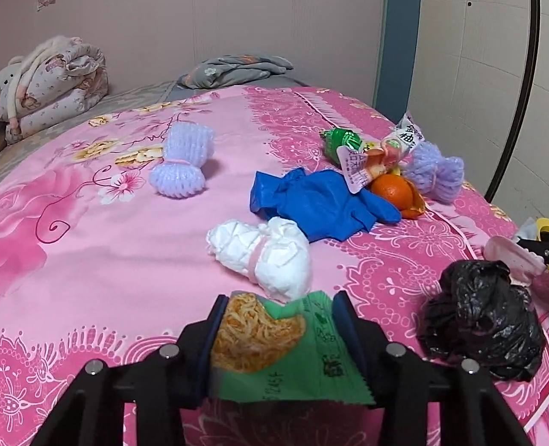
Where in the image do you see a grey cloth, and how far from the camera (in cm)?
(234, 68), 101.8 cm

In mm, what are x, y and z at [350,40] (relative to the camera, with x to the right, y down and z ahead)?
(488, -1204, 1365)

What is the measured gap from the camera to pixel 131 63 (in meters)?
1.262

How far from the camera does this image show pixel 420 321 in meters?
0.131

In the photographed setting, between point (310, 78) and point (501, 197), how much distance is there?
4.334ft

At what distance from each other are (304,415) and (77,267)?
20.5 cm

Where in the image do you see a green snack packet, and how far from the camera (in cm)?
[273,342], 8.8 cm

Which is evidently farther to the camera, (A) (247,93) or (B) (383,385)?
(A) (247,93)

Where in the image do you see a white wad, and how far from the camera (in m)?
[264,252], 0.148 m

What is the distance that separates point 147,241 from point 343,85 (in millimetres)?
1757

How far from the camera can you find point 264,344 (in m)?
0.087

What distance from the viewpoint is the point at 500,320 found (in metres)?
0.074

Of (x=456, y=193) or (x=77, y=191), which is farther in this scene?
(x=77, y=191)

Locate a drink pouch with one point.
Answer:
[371,154]

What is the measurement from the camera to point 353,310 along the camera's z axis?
94 millimetres

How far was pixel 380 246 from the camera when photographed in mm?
191

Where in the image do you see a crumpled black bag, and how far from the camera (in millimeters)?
(482,321), 77 millimeters

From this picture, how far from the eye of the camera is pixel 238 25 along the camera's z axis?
1.248m

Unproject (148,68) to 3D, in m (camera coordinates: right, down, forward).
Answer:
(-0.798, -0.985, 1.318)

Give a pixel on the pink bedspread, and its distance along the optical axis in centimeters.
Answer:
(68, 244), 20.3 centimeters

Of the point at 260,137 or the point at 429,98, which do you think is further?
the point at 429,98

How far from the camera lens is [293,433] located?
84mm
